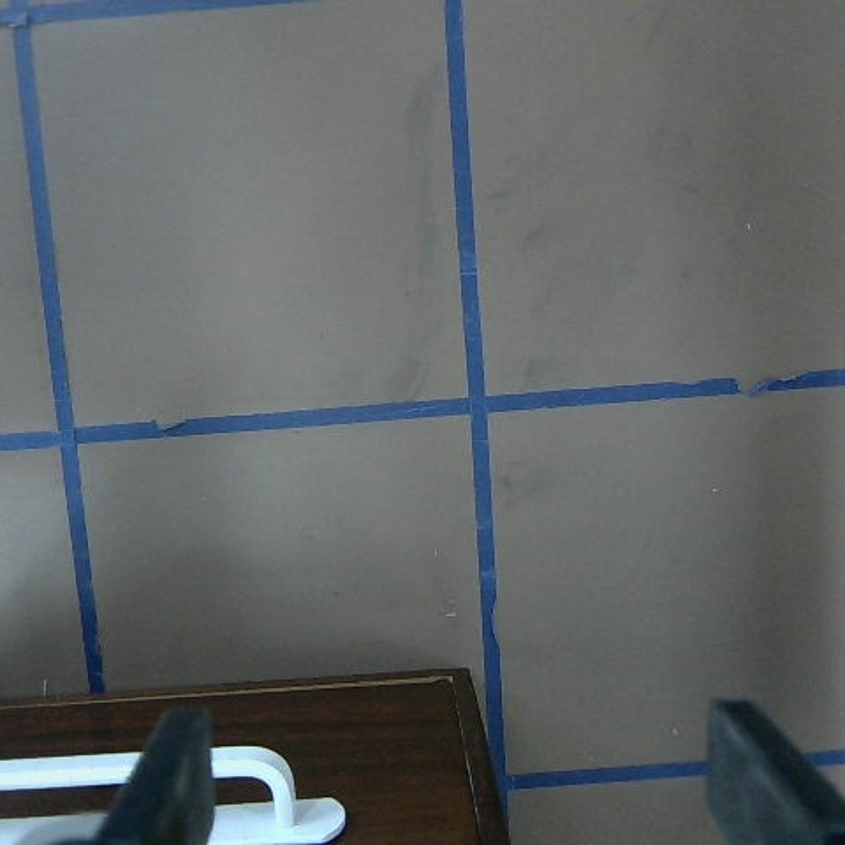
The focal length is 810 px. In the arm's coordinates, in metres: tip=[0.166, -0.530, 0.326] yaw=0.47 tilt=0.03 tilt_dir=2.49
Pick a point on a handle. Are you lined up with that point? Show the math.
Handle: at (238, 761)
Where the gripper would land: (420, 481)
Gap right in the image ≈ -0.079 m
Gap up in the image ≈ -0.091 m
Image right, in the arm's axes = (cos(yaw), sin(yaw)) = (cos(0.47), sin(0.47)) = (0.892, 0.453)
Image up, in the arm's axes = (-sin(yaw), cos(yaw)) = (-0.453, 0.892)
Move = gap right × image right + gap up × image up = -0.079 × (0.892, 0.453) + (-0.091) × (-0.453, 0.892) = (-0.029, -0.117) m
Goal = tip + move = (0.166, -0.530) + (-0.029, -0.117) = (0.137, -0.647) m
Distance to move = √((-0.029)² + (-0.117)²) = 0.121 m
Lined up (within 0.02 m)? 0.121 ≥ 0.02, so no
